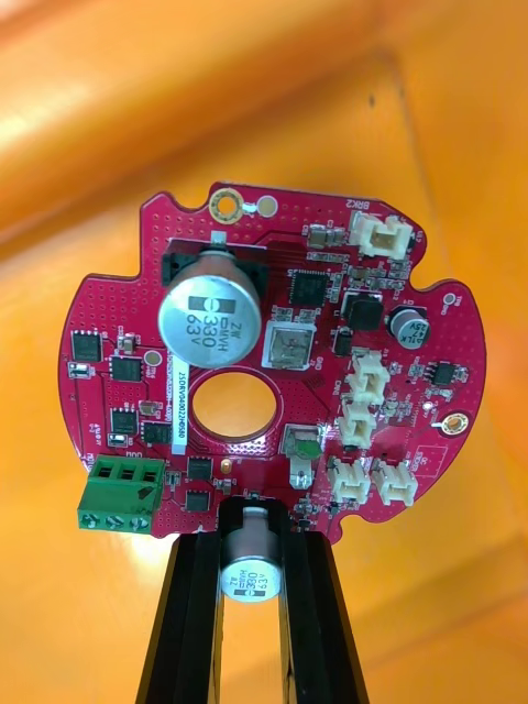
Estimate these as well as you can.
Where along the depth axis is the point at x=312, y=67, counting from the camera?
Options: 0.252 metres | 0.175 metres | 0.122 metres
0.122 metres
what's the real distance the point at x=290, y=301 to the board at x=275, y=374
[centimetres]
2.0 centimetres
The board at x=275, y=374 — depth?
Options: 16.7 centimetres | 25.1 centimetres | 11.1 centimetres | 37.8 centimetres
11.1 centimetres
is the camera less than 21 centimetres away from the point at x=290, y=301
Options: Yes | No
Yes
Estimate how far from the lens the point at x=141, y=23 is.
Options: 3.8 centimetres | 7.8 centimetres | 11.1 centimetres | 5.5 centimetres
11.1 centimetres
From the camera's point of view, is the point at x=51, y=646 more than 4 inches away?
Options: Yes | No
Yes
